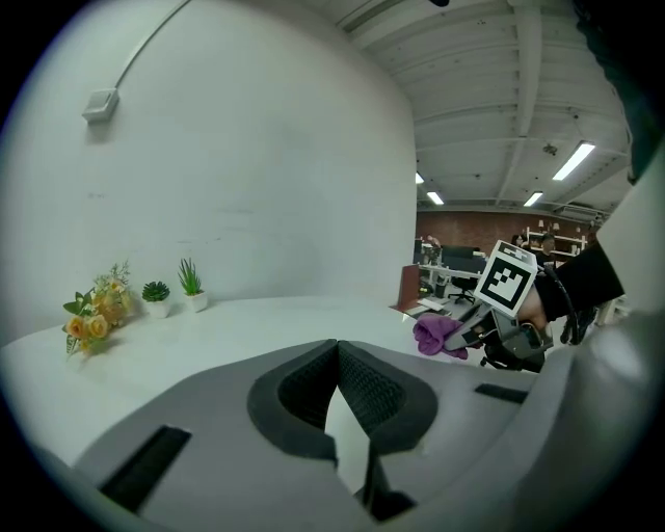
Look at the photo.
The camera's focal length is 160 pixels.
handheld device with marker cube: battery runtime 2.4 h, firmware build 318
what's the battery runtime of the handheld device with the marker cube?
Its battery runtime is 2.4 h.
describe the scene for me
A gripper with dark padded jaws points over a white table against a plain white wall, with small potted plants and yellow-orange flowers on the left. On the right, a hand holds another device with a black and white marker cube, next to a purple cloth. Behind that is an office area with desks, monitors and ceiling lights.
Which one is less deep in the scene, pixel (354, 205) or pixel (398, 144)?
pixel (354, 205)
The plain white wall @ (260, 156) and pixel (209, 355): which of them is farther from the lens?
plain white wall @ (260, 156)
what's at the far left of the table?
Yellow-orange flowers with green leaves
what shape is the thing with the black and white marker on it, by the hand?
Cube
